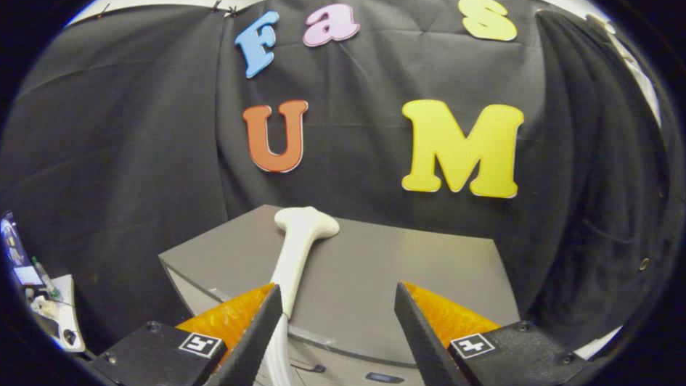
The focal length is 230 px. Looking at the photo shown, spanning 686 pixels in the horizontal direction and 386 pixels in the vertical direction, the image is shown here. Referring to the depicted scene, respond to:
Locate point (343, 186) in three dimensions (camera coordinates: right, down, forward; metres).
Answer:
(0.000, -0.026, 0.783)

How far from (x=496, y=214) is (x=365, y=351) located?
63.5 centimetres

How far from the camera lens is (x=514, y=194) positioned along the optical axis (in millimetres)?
560

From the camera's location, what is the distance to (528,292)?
0.54 metres

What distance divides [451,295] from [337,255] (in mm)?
178

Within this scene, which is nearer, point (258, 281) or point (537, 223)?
point (258, 281)

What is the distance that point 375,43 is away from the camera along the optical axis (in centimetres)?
59.9

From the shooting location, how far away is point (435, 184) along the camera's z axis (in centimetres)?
66.0

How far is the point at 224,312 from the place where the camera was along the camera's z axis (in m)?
0.10

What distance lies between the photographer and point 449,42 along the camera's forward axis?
0.52 meters

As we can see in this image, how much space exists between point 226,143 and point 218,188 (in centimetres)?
25.3

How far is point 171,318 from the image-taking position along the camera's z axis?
695 mm

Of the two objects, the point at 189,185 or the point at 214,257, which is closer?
the point at 214,257

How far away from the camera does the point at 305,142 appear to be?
30.76 inches

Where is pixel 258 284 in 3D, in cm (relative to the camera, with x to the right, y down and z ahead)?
(-10.6, 12.9, 25.6)

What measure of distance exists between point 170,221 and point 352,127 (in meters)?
0.83

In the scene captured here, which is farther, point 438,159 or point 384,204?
point 384,204

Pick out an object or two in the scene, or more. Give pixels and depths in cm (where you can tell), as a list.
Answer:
- white garment steamer (297, 247): 29.5 cm
- black cloth wall (121, 148)
- grey box (393, 276): 28.2 cm
